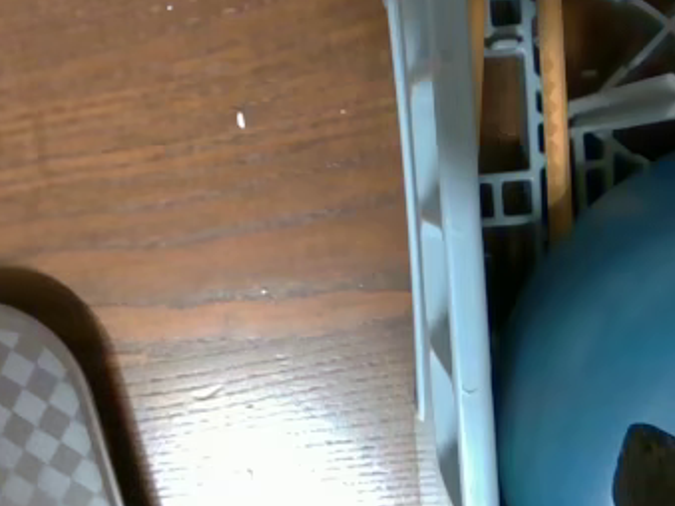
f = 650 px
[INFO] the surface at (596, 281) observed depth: 17.9 centimetres.
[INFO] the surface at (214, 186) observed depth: 25.9 centimetres.
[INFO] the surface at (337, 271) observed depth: 26.1 centimetres.
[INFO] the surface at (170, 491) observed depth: 27.6 centimetres.
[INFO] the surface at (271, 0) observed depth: 24.9 centimetres.
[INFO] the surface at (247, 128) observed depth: 25.5 centimetres.
